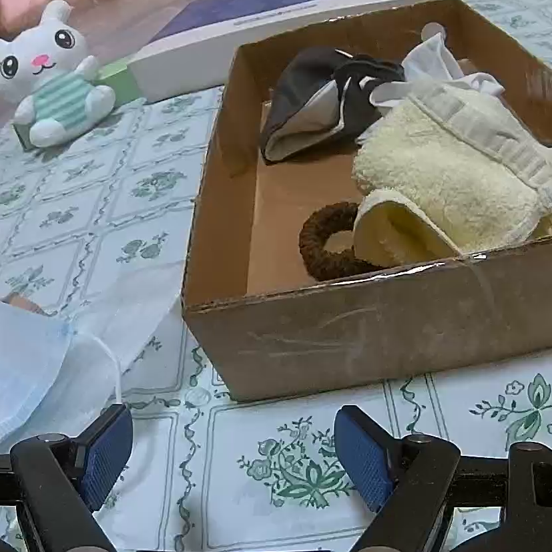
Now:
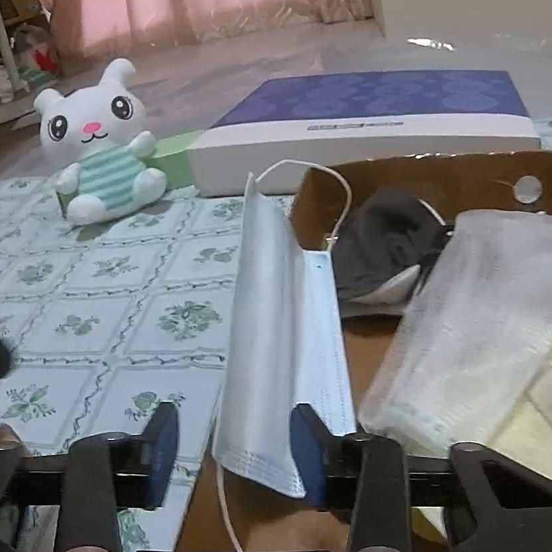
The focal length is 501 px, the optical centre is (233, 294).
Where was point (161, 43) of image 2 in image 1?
[81, 4]
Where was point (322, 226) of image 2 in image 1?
[258, 93]
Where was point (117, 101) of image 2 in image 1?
[60, 34]
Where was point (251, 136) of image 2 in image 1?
[185, 40]
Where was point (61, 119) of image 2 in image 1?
[11, 59]
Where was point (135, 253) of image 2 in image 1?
[99, 156]
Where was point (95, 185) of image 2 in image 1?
[51, 110]
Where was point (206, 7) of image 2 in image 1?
out of view
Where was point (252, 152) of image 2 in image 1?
[188, 52]
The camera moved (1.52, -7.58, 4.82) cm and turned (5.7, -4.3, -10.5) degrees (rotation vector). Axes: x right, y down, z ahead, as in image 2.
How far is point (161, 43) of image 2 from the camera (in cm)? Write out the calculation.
In image 1: (81, 4)
Lens distortion: too large to triangulate
Depth by eye ≈ 193.9 cm
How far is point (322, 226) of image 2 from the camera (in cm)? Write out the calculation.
In image 1: (258, 93)
Lens distortion: too large to triangulate
Depth by eye ≈ 39.6 cm
